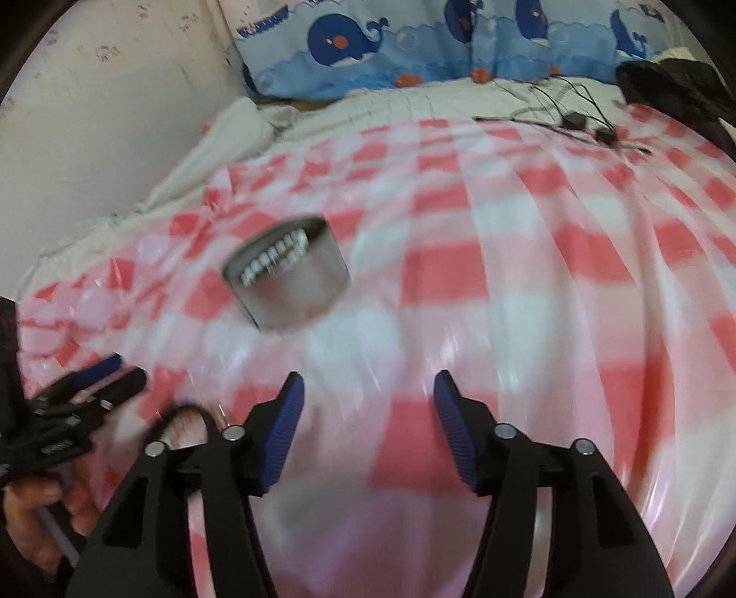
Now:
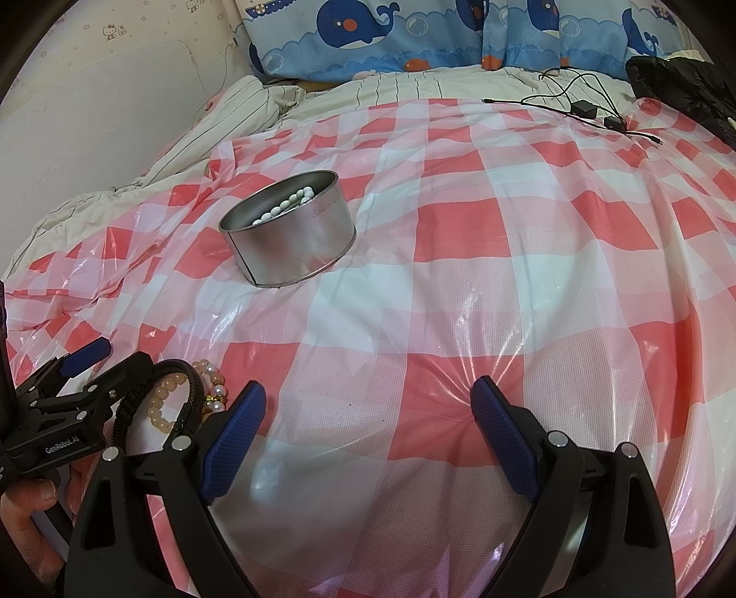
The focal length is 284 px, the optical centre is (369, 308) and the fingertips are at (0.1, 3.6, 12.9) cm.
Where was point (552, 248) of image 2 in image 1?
[530, 288]
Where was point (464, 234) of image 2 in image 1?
[447, 276]
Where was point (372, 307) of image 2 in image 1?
[362, 356]
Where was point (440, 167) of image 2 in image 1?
[428, 202]
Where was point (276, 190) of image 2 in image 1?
[272, 234]
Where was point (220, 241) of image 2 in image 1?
[222, 283]
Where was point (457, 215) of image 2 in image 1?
[440, 256]
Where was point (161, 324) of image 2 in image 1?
[172, 364]
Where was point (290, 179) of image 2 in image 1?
[285, 223]
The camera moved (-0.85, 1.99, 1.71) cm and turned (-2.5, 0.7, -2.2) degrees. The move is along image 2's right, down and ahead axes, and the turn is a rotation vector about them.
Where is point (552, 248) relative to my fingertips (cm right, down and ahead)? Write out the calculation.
Same point in image 1: (530, 288)
Lens distortion: too large to triangulate
Estimated depth ≈ 13.1 cm
Right of the camera ≈ 10.1 cm
Down from the camera ≈ -3.4 cm
From the fingertips = (right, down, depth) - fingertips = (10.1, -3.4, 13.1) - (0.1, 3.6, 12.9) = (10.0, -7.0, 0.2) cm
Between the fingers? no
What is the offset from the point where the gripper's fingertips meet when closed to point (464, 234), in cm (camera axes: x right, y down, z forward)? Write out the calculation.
Same point in image 1: (447, 276)
Lens distortion: too large to triangulate
Estimated depth ≈ 15.7 cm
Right of the camera ≈ 5.6 cm
Down from the camera ≈ -4.4 cm
From the fingertips = (right, down, depth) - fingertips = (5.6, -4.4, 15.7) - (0.1, 3.6, 12.9) = (5.5, -8.0, 2.8) cm
Between the fingers? no
